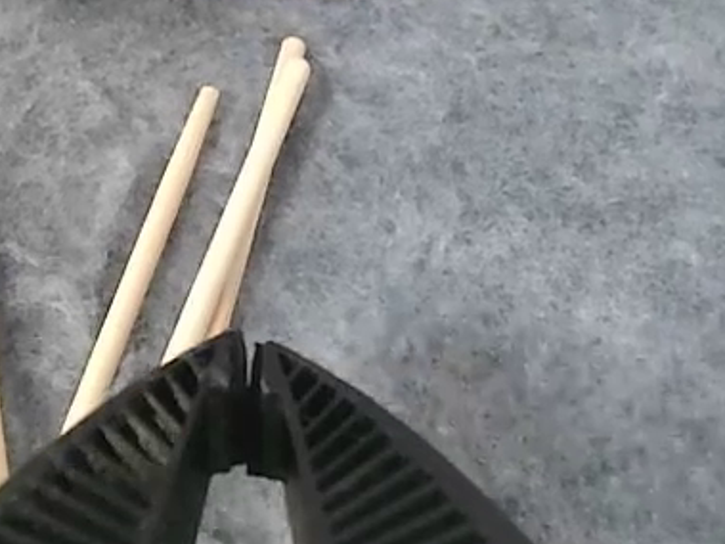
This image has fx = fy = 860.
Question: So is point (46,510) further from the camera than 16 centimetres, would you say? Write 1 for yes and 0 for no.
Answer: 0

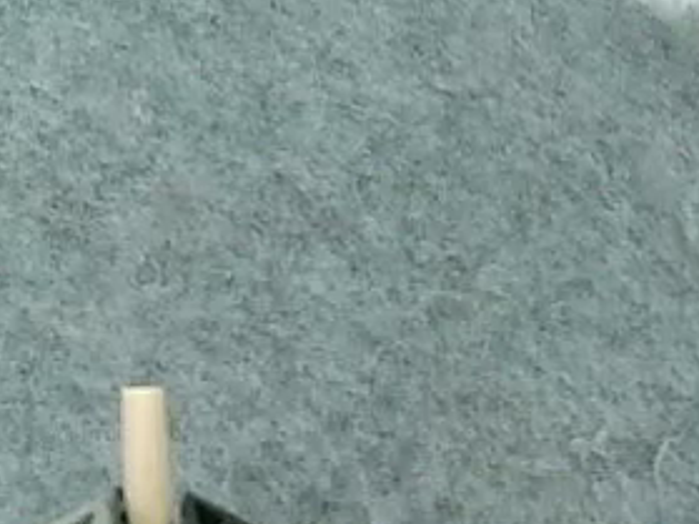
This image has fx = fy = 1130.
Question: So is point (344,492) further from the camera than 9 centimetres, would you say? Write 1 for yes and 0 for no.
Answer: 1

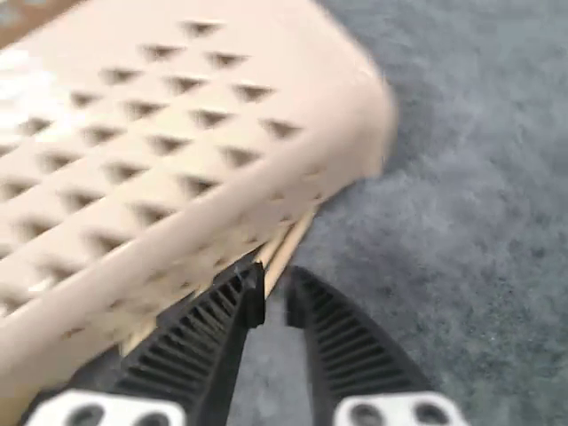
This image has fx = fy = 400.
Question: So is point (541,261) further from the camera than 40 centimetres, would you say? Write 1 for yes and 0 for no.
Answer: 0

